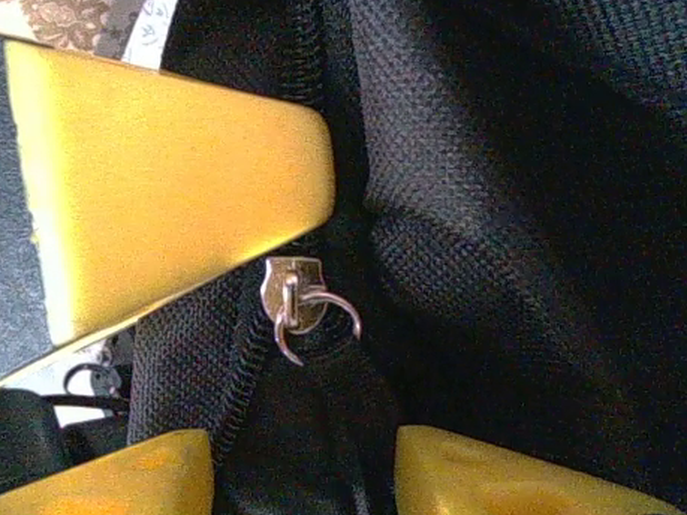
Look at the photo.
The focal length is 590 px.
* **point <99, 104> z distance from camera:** 0.063 metres
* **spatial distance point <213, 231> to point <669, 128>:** 0.061 metres
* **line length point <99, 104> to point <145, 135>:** 0.006 metres
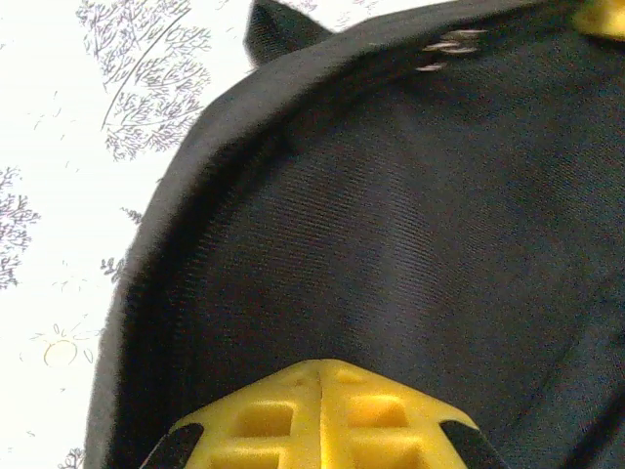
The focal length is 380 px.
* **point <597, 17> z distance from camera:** 0.126 metres
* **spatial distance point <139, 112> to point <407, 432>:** 0.148 metres
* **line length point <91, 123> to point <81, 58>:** 0.023 metres
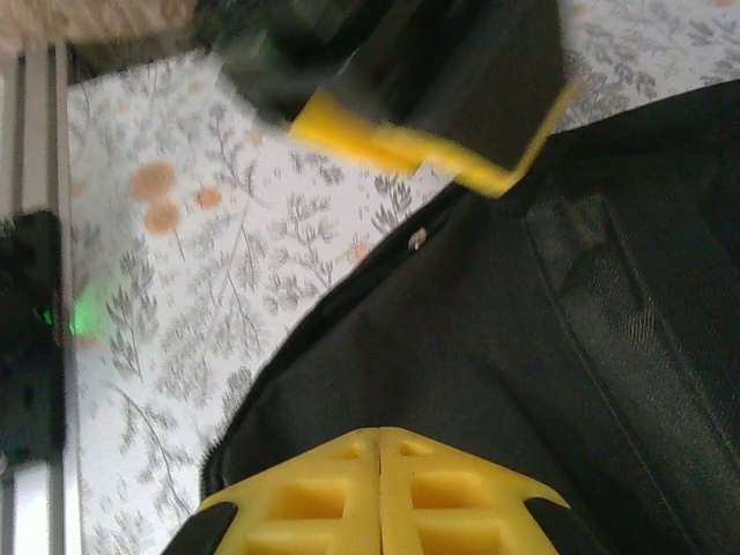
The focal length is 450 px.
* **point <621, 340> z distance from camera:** 0.173 metres
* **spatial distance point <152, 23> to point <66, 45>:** 0.088 metres
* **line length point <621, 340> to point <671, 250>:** 0.040 metres
